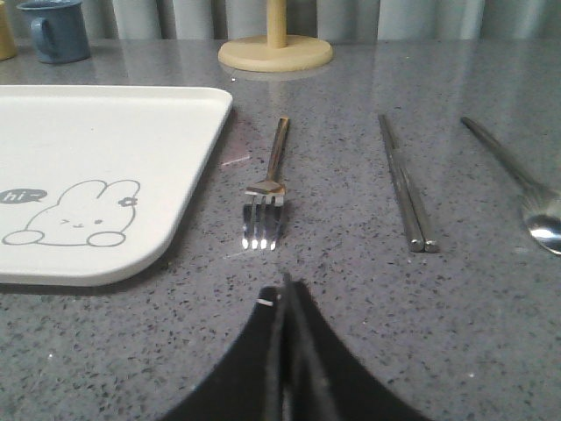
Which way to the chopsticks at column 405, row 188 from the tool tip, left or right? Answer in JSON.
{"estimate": "right"}
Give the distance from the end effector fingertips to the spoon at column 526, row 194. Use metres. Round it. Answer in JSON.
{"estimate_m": 0.22}
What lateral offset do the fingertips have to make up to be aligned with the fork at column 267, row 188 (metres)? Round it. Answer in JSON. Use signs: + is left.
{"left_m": 0.01}
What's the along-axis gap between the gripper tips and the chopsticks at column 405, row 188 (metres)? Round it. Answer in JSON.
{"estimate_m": 0.16}
